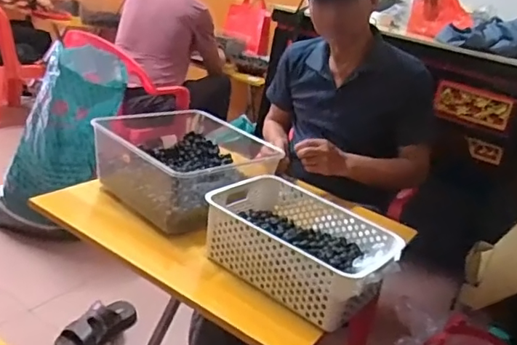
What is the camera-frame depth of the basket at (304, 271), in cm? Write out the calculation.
Edges: (209, 192), (377, 292)
Actual size parallel to the image plane ~ 34.6 cm
Apparent size = sqrt((377 - 209)**2 + (292 - 192)**2) = 196 px
Focal length ~ 520 px
Distance = focal length * actual size / apparent size = 520 * 34.6 / 196 = 91.8 cm
